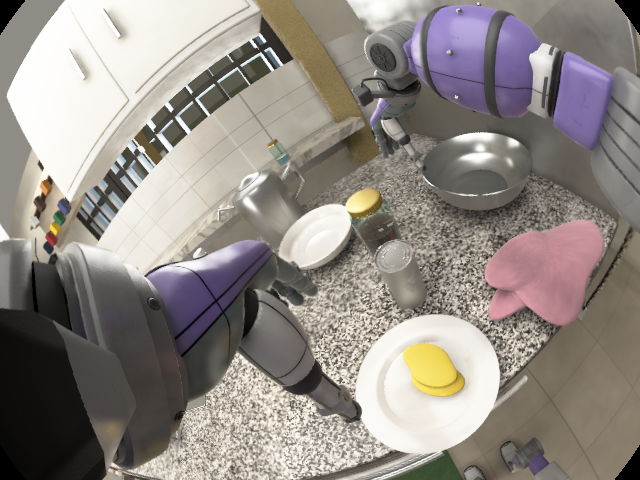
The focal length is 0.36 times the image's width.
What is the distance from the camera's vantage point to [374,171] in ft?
2.937

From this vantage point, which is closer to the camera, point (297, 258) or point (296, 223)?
point (297, 258)

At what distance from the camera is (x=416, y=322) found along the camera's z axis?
394 millimetres

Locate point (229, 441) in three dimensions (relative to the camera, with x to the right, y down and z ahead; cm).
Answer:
(-22.6, 50.2, 38.2)

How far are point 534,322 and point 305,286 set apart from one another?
0.412m

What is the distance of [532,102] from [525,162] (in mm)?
477

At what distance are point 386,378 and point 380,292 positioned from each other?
20.1 centimetres

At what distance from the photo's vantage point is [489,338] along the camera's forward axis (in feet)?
0.984

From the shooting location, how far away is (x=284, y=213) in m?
0.805

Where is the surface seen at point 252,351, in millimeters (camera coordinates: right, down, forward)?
(-27, 44, 80)

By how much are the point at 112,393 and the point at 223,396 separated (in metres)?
0.686

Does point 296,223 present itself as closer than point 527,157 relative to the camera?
No

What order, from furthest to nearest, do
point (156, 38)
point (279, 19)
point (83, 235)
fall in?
point (83, 235) > point (279, 19) > point (156, 38)

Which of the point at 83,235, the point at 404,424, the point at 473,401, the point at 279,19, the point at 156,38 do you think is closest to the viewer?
the point at 473,401

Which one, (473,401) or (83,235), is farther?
(83,235)

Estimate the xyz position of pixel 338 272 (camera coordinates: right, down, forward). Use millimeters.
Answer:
(50, 89, 618)

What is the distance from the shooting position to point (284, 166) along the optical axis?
1078mm

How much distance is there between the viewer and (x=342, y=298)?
55.0 centimetres

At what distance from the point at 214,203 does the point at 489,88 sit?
4.533ft

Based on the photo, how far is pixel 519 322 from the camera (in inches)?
11.02

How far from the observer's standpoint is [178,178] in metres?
1.118

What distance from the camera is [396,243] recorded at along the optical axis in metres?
0.396

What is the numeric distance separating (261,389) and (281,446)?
159 mm
